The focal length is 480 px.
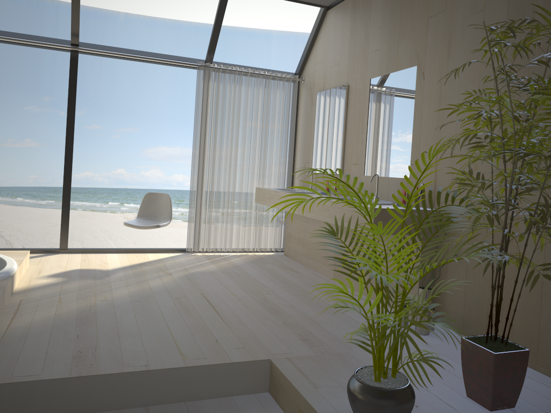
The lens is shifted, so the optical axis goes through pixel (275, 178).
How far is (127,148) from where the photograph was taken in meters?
14.8

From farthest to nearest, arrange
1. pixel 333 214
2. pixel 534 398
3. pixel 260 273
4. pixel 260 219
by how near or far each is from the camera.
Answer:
pixel 260 219 → pixel 260 273 → pixel 333 214 → pixel 534 398

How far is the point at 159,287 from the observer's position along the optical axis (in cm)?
375

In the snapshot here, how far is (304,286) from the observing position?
4.07 m

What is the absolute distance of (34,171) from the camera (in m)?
13.8

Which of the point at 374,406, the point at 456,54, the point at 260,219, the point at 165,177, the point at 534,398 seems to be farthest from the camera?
the point at 165,177

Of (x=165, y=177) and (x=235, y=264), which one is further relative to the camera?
(x=165, y=177)

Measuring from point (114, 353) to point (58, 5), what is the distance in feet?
46.3

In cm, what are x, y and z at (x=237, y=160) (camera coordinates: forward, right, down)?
(533, -42, -20)

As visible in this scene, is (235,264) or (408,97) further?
(235,264)

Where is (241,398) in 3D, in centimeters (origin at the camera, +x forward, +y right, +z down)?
(239, -17, 111)

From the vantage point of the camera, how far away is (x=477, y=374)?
82.8 inches

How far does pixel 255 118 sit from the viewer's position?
542cm

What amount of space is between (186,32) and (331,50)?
37.0 ft

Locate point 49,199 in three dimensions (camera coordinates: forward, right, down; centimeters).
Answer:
(1406, -666, 64)

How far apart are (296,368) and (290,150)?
11.3 ft

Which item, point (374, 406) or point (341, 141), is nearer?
point (374, 406)

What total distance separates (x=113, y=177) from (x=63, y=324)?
12.6 meters

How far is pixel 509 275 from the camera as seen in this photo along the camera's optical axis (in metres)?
2.74

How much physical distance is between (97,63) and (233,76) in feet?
34.8

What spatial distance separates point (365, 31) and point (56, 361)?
11.7 ft

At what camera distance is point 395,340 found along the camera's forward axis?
5.19 feet

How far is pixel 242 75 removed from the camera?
5.32m
